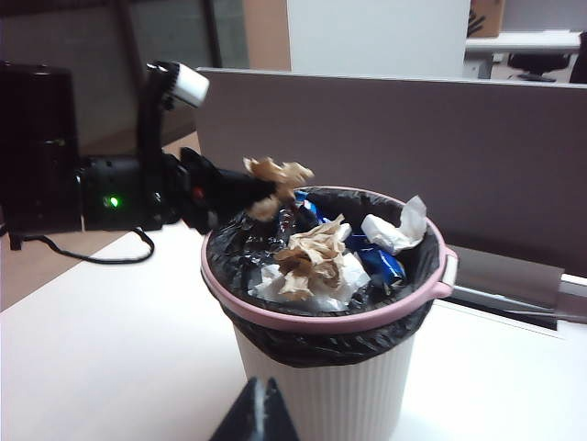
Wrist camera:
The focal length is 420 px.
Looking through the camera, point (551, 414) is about 53 centimeters away.
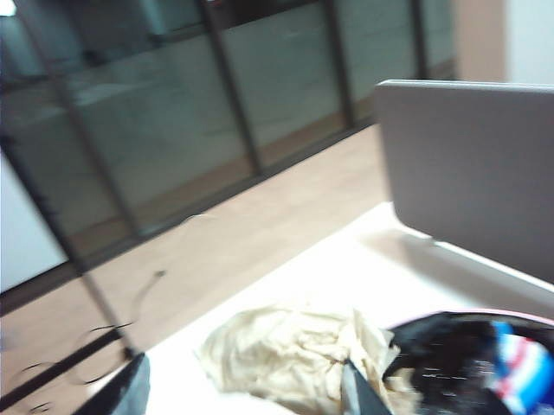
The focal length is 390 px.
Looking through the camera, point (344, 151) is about 341 centimeters away.
